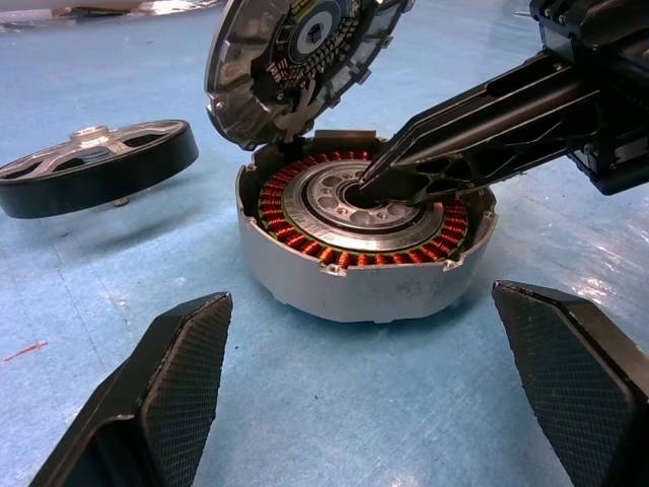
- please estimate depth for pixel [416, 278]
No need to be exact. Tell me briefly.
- Around 12 cm.
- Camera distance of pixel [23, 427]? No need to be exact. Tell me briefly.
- Close to 11 cm.
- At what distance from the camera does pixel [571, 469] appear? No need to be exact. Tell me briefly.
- Close to 7 cm.
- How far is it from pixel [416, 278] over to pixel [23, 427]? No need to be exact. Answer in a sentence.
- That's roughly 12 cm.
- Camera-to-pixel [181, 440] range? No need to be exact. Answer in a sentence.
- It's about 7 cm away.
